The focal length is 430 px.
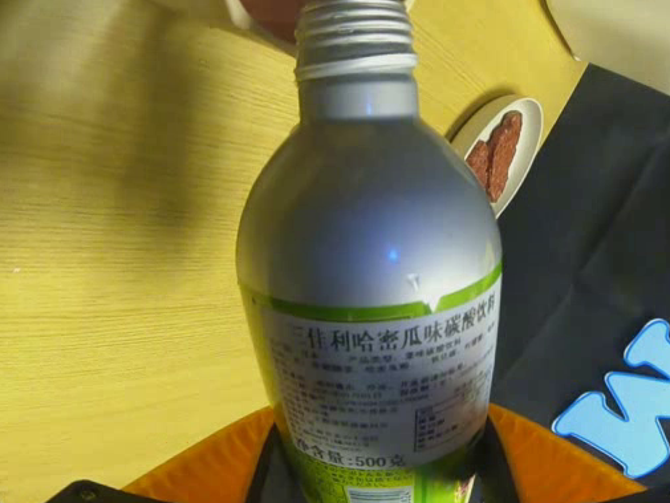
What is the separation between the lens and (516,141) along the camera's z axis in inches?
19.24

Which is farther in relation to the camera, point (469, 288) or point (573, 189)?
point (573, 189)

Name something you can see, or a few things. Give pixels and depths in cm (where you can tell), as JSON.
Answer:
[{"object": "small white dish", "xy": [527, 134], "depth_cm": 49.6}, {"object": "silver aluminium bottle", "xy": [370, 274], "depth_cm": 7.8}, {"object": "round yellow wooden table", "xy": [8, 222]}, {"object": "cream toaster", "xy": [626, 9], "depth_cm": 26.5}]

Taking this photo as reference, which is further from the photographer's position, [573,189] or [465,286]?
[573,189]

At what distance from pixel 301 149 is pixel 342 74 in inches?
0.76

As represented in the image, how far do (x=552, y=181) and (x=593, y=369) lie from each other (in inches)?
14.79

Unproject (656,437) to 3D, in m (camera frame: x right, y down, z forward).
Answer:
(0.546, 0.388, 0.541)

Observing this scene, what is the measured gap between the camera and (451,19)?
1.011 ft

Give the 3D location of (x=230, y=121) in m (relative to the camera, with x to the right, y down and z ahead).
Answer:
(-0.068, -0.092, 0.256)

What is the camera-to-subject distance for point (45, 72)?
0.164 m

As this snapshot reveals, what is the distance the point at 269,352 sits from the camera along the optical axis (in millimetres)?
97

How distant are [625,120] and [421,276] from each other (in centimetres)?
70.3

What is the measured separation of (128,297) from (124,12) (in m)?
0.212

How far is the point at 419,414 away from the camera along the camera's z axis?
91mm

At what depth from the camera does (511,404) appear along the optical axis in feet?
2.311

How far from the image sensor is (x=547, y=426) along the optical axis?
663mm

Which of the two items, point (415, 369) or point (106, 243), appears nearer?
point (415, 369)

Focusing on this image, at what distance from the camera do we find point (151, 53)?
0.645ft
